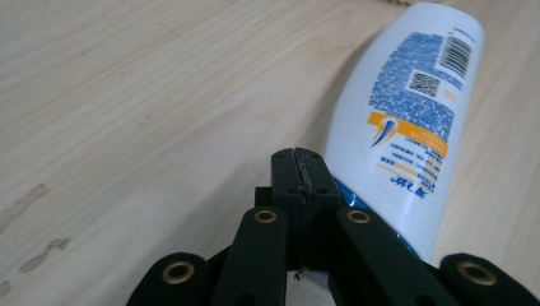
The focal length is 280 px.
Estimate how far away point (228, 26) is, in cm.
17.9
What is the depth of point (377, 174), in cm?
11.0
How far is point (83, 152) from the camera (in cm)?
13.2
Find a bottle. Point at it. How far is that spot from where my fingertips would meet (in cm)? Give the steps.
Where the fingertips would meet: pixel (293, 171), depth ≈ 11.4 cm
Bottle: pixel (390, 149), depth ≈ 11.3 cm
Ahead = object depth − fingertip depth = 11.3 − 11.4 = -0.1 cm
Right of the fingertips ≈ 3.9 cm
Down from the fingertips ≈ -0.9 cm
Straight-line distance = √(ahead² + right² + down²) = √((-0.1)² + 3.9² + (-0.9)²) = 4.0 cm
